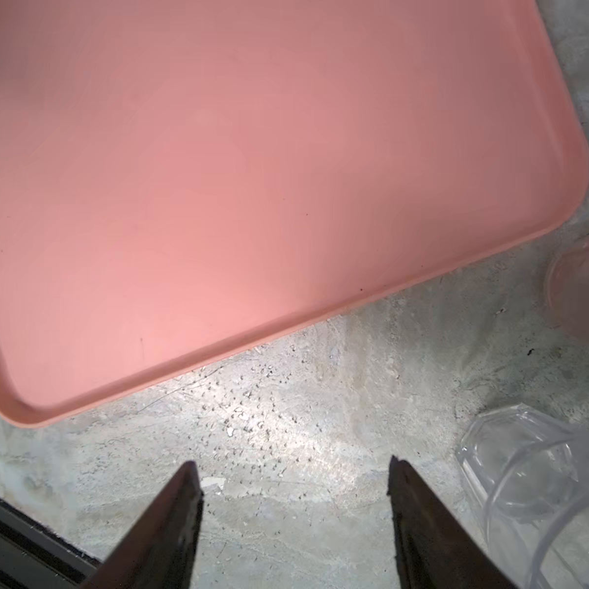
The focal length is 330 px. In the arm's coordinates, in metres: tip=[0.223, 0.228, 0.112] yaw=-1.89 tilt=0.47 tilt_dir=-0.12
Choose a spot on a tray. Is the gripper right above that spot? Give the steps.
Tray: at (193, 174)
Where the gripper would land: (305, 378)
Gap right in the picture ≈ -0.071 m
Gap up in the picture ≈ 0.121 m
Picture right, in the arm's axes = (cos(yaw), sin(yaw)) = (cos(-1.89), sin(-1.89)) = (-0.314, -0.949)
Picture up, in the arm's axes = (-sin(yaw), cos(yaw)) = (0.949, -0.314)
Move = gap right · picture right + gap up · picture up = -0.071 · (-0.314, -0.949) + 0.121 · (0.949, -0.314) = (0.137, 0.029) m
Target = tip + move = (0.223, 0.228) + (0.137, 0.029) = (0.360, 0.257) m
Distance to move = √(0.137² + 0.029²) = 0.140 m
Lined up (within 0.02 m)? 0.140 ≥ 0.02, so no
